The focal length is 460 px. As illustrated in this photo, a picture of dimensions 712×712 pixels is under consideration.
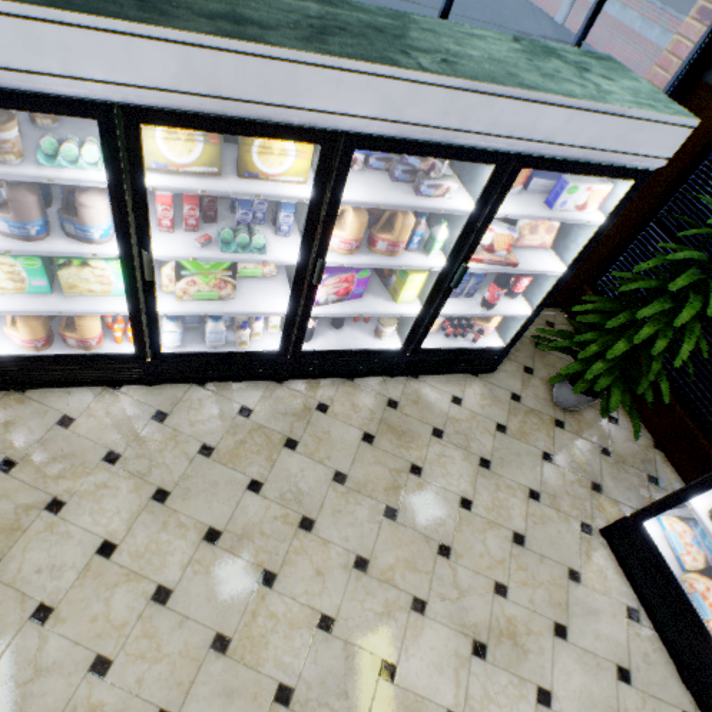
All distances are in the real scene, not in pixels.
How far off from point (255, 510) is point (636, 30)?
1746 centimetres

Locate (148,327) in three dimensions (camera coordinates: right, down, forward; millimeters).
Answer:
(-1379, -182, 2942)

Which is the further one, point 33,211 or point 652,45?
point 652,45

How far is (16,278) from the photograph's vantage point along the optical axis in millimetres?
2629

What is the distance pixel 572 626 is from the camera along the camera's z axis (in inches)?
121

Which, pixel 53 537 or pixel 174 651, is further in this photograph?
pixel 53 537

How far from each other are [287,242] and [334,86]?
1029 millimetres

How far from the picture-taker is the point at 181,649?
2333 millimetres

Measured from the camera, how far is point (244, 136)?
224 cm

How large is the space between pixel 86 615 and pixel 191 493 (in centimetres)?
89

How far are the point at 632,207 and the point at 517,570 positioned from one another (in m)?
3.47

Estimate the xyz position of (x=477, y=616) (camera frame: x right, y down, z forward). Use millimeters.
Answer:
(785, 1709, 2931)

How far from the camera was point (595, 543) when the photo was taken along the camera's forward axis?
11.7 feet

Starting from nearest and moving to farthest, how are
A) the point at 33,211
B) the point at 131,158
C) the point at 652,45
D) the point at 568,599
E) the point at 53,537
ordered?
the point at 131,158, the point at 33,211, the point at 53,537, the point at 568,599, the point at 652,45

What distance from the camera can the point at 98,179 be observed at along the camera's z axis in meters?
2.22

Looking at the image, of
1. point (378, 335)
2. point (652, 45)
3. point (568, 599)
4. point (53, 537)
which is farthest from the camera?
point (652, 45)

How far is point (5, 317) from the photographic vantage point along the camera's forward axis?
308cm

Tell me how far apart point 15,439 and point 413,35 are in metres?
3.40

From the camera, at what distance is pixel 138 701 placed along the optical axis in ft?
6.99

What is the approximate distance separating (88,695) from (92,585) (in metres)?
0.55

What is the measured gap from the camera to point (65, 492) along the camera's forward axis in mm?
2700

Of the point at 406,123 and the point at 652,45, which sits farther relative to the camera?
the point at 652,45

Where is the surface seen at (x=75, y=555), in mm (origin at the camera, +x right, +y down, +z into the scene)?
(-1665, 1181, 2484)
